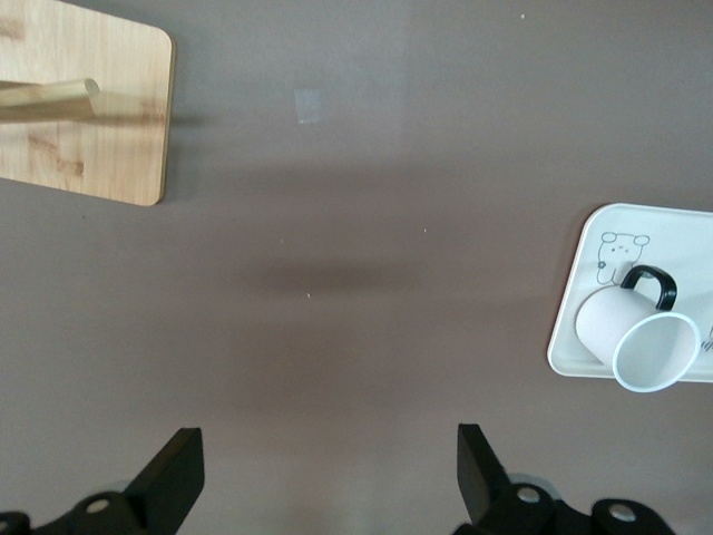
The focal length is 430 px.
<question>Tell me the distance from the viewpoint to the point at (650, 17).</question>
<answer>407 millimetres.</answer>
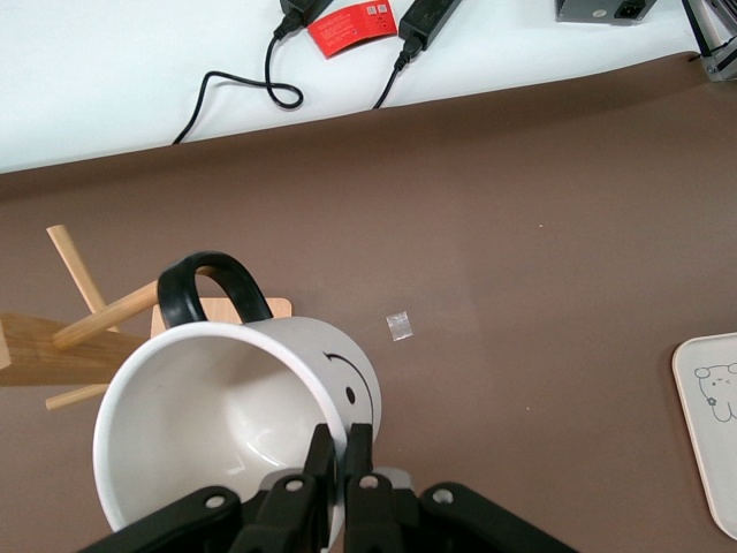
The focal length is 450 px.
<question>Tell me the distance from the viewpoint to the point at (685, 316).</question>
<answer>532 millimetres.</answer>
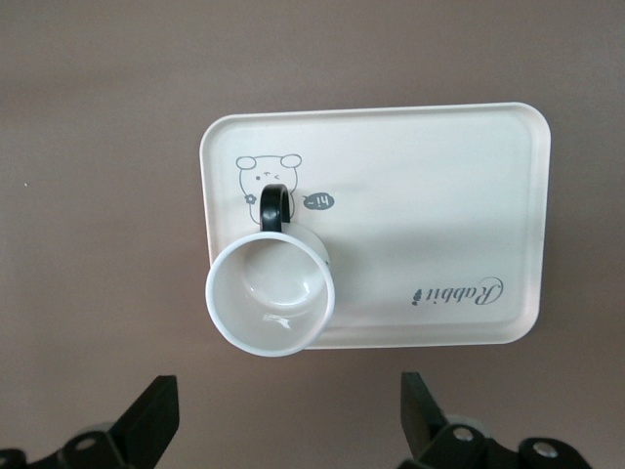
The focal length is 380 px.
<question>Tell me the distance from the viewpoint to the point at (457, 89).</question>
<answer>326 millimetres.</answer>
